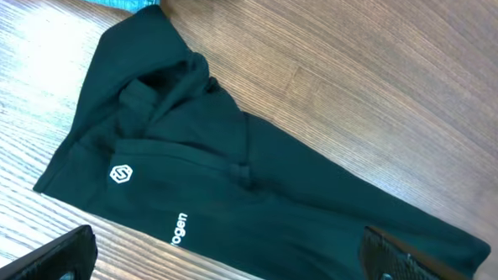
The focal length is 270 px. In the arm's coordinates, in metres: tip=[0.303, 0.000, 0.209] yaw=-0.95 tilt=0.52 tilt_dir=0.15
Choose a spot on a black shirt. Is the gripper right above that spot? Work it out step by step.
Black shirt: pixel (246, 180)
Going straight down, the gripper lands at: (180, 175)
Offset right in the image ~ 0.078 m
Offset up in the image ~ -0.009 m
Image right, in the arm's axes = (cos(yaw), sin(yaw)) = (cos(-0.95), sin(-0.95)) = (0.582, -0.813)
Image up, in the arm's axes = (-sin(yaw), cos(yaw)) = (0.813, 0.582)
Move = offset right * image right + offset up * image up = 0.078 * (0.582, -0.813) + (-0.009) * (0.813, 0.582) = (0.038, -0.069) m
New position = tip + move = (0.303, 0.000) + (0.038, -0.069) = (0.341, -0.069) m
Length of the move = sqrt(0.038**2 + (-0.069)**2) = 0.079 m
Lined up (within 0.02 m)? 0.079 >= 0.02, so no
